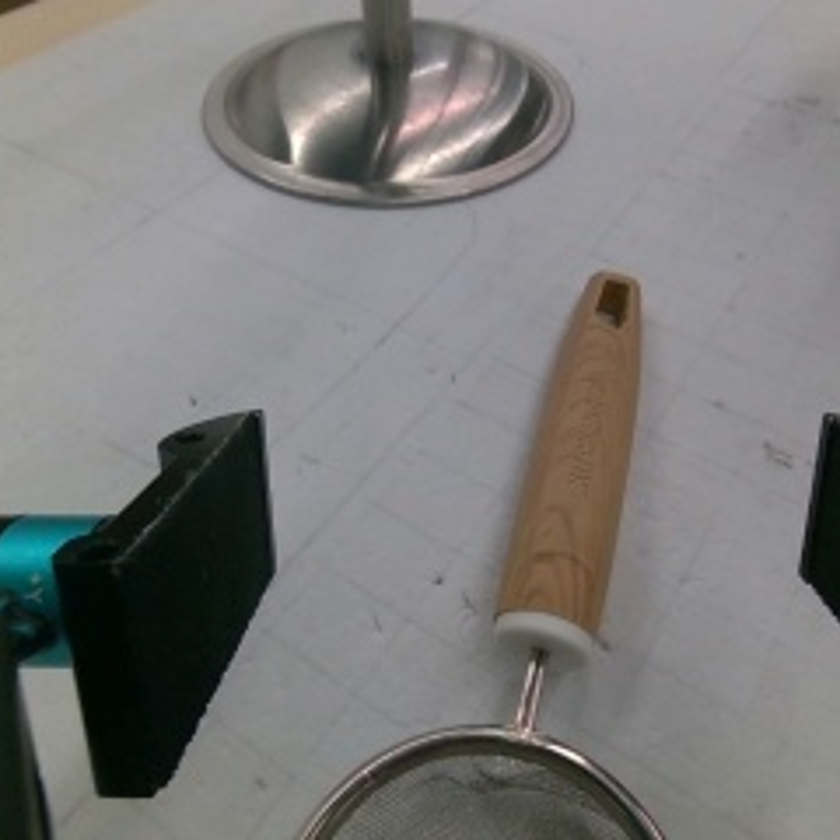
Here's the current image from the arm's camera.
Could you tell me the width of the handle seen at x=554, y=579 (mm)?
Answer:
22 millimeters.
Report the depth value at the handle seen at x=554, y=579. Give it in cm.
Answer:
15.3 centimeters.
